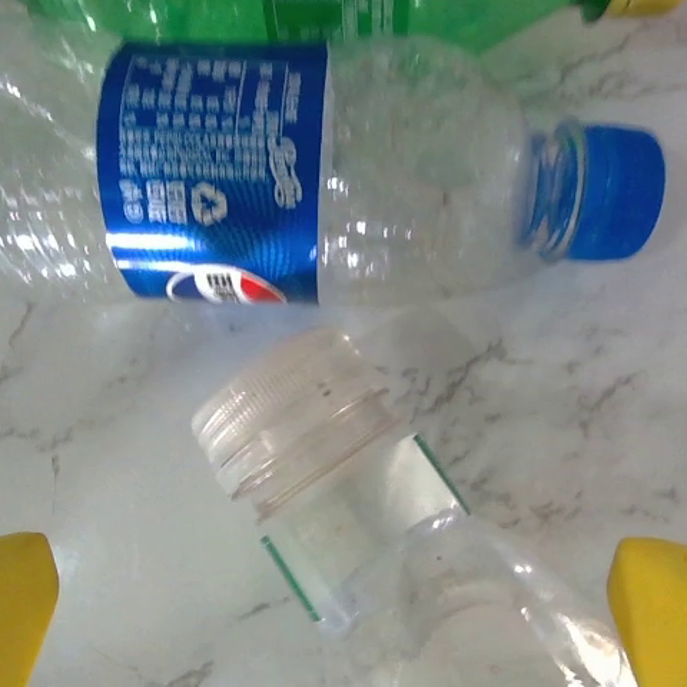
Along the camera's viewing axis, the blue-capped bottle @ (301, 186) is 10.4 cm out.
Relative to the jaws, the side-to-side position of the white-capped bottle @ (344, 487) is 0.2 cm to the right.
For the fingertips to be even with the white-capped bottle @ (344, 487), the arm must advance 2.3 cm.
Judging by the wrist camera, the tool tip reaches alignment with the blue-capped bottle @ (301, 186) by moving up.
In the left-right direction, the blue-capped bottle @ (301, 186) is displaced from the claw by 0.6 cm to the left.
